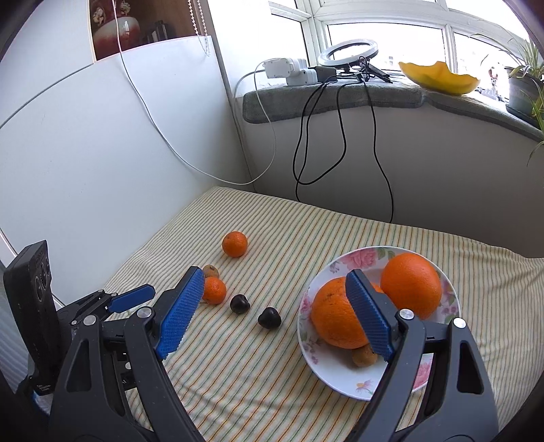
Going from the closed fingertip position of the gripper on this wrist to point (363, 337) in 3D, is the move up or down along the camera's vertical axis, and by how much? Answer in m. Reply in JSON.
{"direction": "down", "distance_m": 0.063}

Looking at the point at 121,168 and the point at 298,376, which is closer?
the point at 298,376

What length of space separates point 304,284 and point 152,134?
15.59 inches

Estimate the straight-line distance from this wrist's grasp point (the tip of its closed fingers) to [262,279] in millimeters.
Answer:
151

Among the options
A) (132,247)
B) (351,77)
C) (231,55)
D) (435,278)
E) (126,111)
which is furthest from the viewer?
(231,55)

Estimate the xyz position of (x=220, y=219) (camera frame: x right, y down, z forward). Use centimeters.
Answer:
(-10.1, 0.9, 39.5)

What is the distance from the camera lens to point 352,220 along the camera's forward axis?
0.319m

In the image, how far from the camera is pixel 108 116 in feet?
0.863

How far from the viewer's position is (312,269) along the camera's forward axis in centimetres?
26.6

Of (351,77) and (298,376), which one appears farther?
(351,77)

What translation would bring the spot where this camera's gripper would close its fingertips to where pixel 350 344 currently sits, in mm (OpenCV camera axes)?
(63, 72, 12)

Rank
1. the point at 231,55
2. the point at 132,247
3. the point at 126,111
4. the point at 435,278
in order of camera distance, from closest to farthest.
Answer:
the point at 435,278 → the point at 126,111 → the point at 132,247 → the point at 231,55

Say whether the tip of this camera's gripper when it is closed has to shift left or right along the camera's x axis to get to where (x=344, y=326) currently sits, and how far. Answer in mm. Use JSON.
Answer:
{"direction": "right", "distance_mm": 55}

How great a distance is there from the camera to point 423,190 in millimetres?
355

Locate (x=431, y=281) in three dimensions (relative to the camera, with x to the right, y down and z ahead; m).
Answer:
(0.144, 0.060, 0.143)

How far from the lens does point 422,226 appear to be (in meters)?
0.402

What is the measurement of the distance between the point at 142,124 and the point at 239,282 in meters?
0.350

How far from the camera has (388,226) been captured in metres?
0.287

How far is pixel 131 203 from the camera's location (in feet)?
1.152

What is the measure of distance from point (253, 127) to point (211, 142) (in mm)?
112

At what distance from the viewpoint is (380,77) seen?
1.252 feet

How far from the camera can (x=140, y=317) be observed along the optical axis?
63 millimetres

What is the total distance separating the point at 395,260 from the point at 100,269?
490mm

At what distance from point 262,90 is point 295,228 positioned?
0.340 metres

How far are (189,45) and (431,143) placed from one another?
1.842 feet

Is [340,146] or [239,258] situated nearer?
[239,258]

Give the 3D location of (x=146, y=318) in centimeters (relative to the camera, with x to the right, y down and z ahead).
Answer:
(-5.0, 4.1, 6.3)
